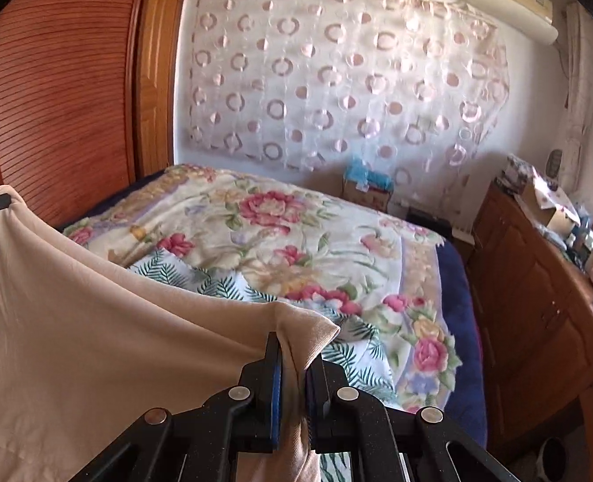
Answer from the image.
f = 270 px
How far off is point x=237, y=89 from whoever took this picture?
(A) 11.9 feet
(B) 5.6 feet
(B)
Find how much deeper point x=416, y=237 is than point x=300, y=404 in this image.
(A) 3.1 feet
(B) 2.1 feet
(A)
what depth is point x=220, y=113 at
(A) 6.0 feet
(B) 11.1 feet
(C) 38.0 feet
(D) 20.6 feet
(A)
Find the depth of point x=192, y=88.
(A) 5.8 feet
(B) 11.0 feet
(A)
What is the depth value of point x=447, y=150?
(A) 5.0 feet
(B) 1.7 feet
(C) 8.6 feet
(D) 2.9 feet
(A)
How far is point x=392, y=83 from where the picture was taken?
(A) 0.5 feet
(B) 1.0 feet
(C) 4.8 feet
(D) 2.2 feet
(C)
